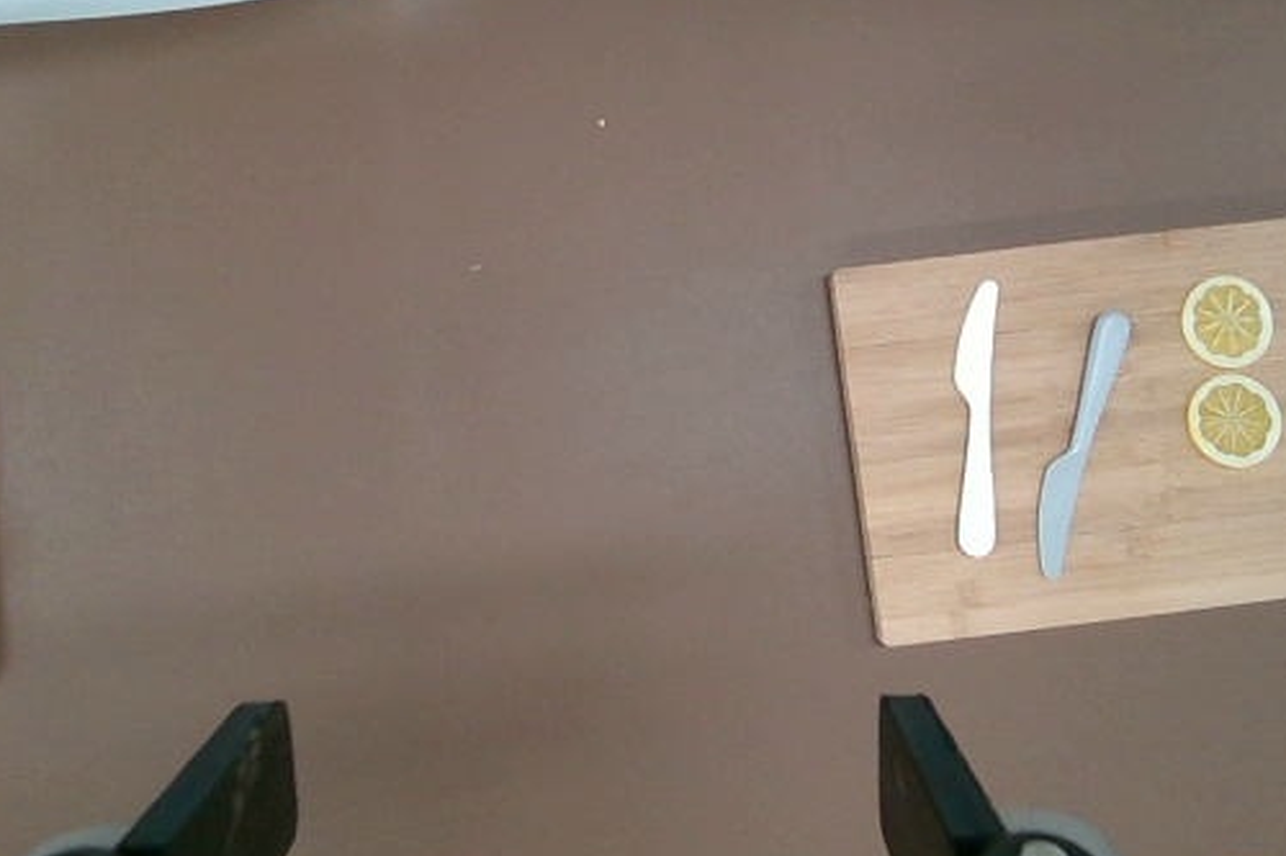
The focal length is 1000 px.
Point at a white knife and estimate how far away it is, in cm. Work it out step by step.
Pixel: (973, 356)
Endpoints: (973, 556), (976, 291)
Apparent size = √((976 − 973)² + (556 − 291)²) = 265 px
True size ≈ 16.6 cm
Distance from the camera = focal length × true size / apparent size = 1000 × 16.6 / 265 = 62.6 cm
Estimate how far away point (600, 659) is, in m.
0.626
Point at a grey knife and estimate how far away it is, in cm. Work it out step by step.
Pixel: (1112, 335)
Endpoints: (1040, 568), (1114, 311)
Apparent size = √((1114 − 1040)² + (568 − 311)²) = 267 px
True size ≈ 16.8 cm
Distance from the camera = focal length × true size / apparent size = 1000 × 16.8 / 267 = 62.9 cm
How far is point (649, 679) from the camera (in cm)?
62.4
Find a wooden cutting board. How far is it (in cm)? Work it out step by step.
Pixel: (1179, 530)
Endpoints: (1093, 239), (1138, 615)
Apparent size = √((1138 − 1093)² + (615 − 239)²) = 379 px
True size ≈ 23.7 cm
Distance from the camera = focal length × true size / apparent size = 1000 × 23.7 / 379 = 62.5 cm
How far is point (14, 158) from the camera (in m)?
0.663
